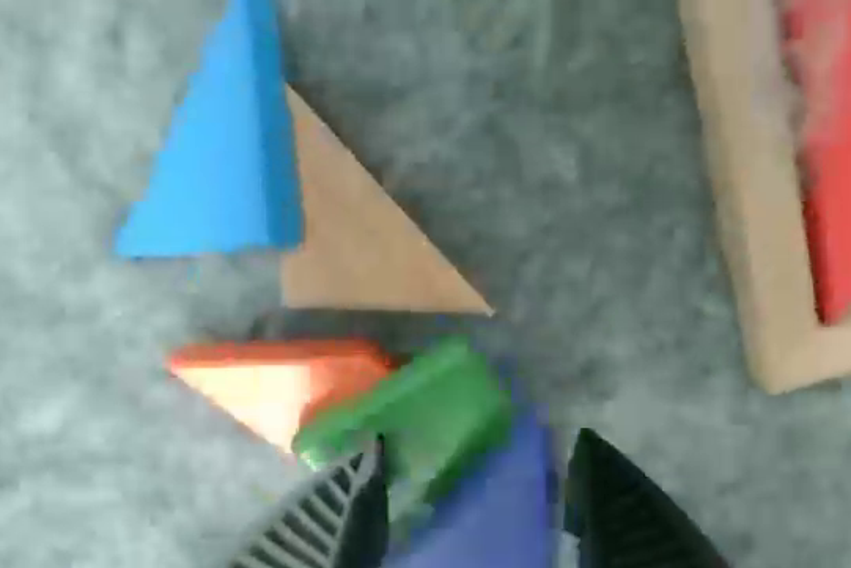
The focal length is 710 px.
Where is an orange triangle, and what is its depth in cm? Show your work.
Location: (272, 387)
Edge pixels: (283, 342), (286, 452)
Size in the image = sqrt((286 - 283)^2 + (452 - 342)^2) = 110 px
Actual size: about 2.0 cm
Depth = focal length * actual size / size in the image = 710 * 2.0 / 110 = 12.9 cm
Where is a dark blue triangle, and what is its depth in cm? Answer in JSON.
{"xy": [485, 551], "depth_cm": 11.7}
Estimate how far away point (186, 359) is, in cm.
12.2
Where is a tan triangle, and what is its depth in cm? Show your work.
Location: (357, 236)
Edge pixels: (282, 297), (391, 198)
Size in the image = sqrt((391 - 282)^2 + (297 - 198)^2) = 147 px
Actual size: about 2.4 cm
Depth = focal length * actual size / size in the image = 710 * 2.4 / 147 = 11.6 cm
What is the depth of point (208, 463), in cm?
14.1
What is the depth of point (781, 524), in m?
0.151
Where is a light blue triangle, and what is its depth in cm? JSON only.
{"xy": [216, 156], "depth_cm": 10.5}
